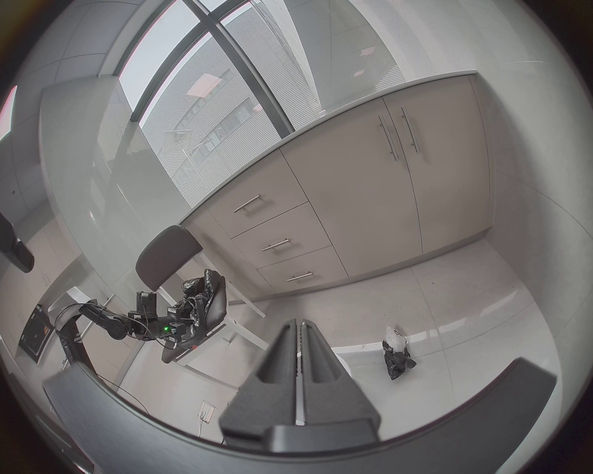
Q1. Along the viewing direction, how far away is the spot at x=154, y=218?
Options: 199.7 centimeters | 105.3 centimeters
A1. 105.3 centimeters

Q2. What's the depth of the spot at x=300, y=197 in this frame?
Options: 59.3 centimeters | 99.4 centimeters
A2. 59.3 centimeters

Q3. How far back from the lens is the spot at x=174, y=268?
Options: 69.6 centimeters | 45.0 centimeters
A3. 69.6 centimeters

Q4. Determine the distance from the spot at x=237, y=114 to the spot at x=358, y=137.
Options: 84.9 centimeters | 133.3 centimeters
A4. 84.9 centimeters

Q5. how far past the spot at x=358, y=137 is the spot at x=241, y=241, depth-wise
Options: 118.7 centimeters | 33.9 centimeters | 18.1 centimeters | 63.5 centimeters
A5. 33.9 centimeters

Q6. Tell me by how much the spot at x=237, y=114 is farther from the camera than the spot at x=306, y=203.
Options: 93.9 centimeters | 23.3 centimeters | 46.8 centimeters | 188.6 centimeters
A6. 23.3 centimeters

Q7. Next, the distance between the spot at x=300, y=197 and the spot at x=241, y=241.
Options: 38.9 centimeters | 19.3 centimeters | 158.6 centimeters | 78.5 centimeters
A7. 38.9 centimeters

Q8. dist the spot at x=174, y=268 to the spot at x=154, y=218?
Options: 135.4 centimeters | 40.0 centimeters | 21.7 centimeters | 73.6 centimeters
A8. 73.6 centimeters

